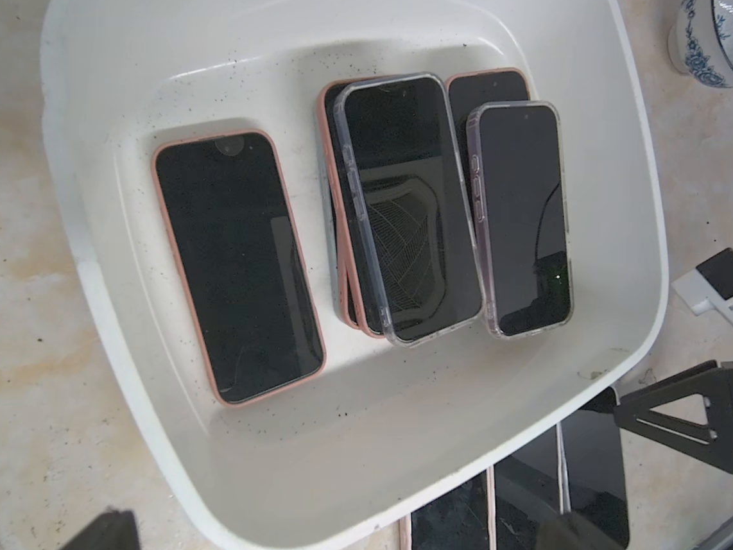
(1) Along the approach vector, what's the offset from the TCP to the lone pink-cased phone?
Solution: About 16.8 cm
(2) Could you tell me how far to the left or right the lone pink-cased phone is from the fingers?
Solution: Left: 5.0 cm
